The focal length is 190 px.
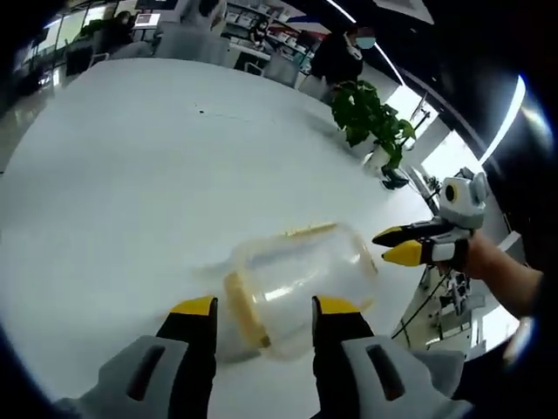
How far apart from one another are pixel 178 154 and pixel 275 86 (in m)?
0.781

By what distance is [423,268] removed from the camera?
0.468m

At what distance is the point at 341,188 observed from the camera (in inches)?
17.21

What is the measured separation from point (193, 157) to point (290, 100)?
2.157ft

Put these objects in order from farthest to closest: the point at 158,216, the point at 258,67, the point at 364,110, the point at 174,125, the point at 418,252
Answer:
the point at 258,67, the point at 364,110, the point at 174,125, the point at 158,216, the point at 418,252

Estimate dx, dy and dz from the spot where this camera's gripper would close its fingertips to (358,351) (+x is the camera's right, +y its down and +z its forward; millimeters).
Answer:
(35, 2, -75)

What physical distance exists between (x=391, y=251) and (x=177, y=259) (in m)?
0.240

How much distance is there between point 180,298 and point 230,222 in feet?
0.382

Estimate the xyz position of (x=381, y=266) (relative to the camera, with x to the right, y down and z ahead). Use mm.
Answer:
(237, 120, 341)

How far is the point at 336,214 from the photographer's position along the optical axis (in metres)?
0.360

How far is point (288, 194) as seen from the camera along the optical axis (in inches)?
12.74

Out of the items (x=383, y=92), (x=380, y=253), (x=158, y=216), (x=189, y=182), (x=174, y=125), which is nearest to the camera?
(x=158, y=216)

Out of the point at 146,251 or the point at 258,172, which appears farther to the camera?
the point at 258,172

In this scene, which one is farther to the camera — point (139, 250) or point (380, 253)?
point (380, 253)

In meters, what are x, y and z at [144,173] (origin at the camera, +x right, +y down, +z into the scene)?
(-0.180, -0.054, 0.209)

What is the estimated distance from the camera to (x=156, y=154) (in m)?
0.236

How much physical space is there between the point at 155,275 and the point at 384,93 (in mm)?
5957

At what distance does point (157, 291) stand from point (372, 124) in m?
0.722

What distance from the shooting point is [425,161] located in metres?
3.451

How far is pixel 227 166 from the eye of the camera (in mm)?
294

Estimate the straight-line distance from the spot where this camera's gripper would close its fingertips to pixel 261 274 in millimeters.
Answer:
93

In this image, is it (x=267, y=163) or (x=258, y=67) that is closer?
(x=267, y=163)

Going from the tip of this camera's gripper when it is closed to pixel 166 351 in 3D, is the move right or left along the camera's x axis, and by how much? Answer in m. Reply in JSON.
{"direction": "left", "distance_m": 0.037}

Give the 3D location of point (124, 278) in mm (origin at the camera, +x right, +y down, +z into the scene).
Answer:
(-151, 67, 133)

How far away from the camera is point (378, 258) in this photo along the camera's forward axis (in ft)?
1.152

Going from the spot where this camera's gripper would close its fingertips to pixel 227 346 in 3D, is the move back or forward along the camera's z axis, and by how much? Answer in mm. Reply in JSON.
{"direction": "forward", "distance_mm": 21}

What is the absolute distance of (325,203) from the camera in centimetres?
36.3
